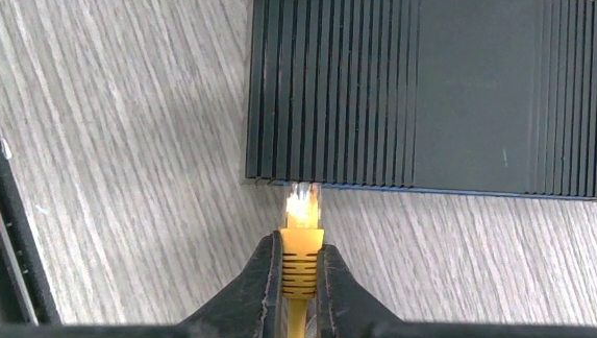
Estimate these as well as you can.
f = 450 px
- measured depth of the plug at pixel <301, 218>: 0.132 m.
- proximity winner the spot at <445, 306> vs the switch at pixel <455, 101>: The switch at pixel <455, 101>.
- the spot at <164, 110> distance to camera: 0.152 m.
- the spot at <218, 260> distance to camera: 0.149 m.
